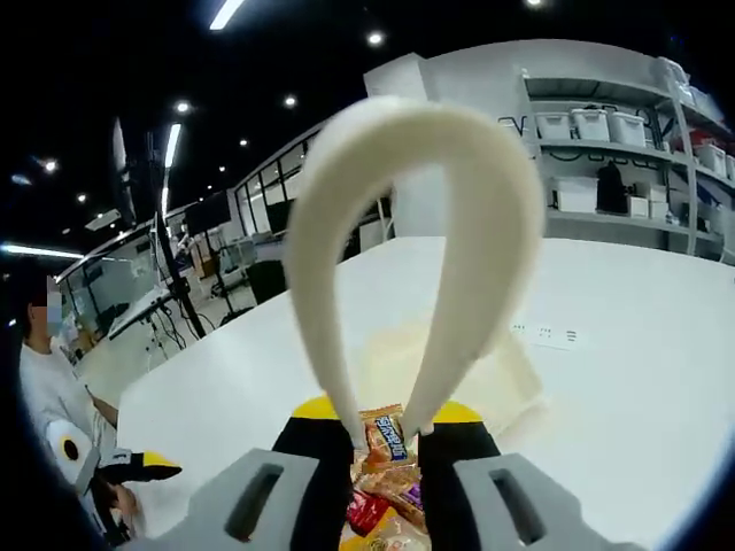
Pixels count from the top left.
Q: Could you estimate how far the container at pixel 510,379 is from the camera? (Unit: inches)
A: 9 inches
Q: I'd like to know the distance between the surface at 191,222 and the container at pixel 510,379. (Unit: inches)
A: 112 inches
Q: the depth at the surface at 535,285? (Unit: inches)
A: 17 inches
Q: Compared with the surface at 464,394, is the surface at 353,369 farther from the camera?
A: yes
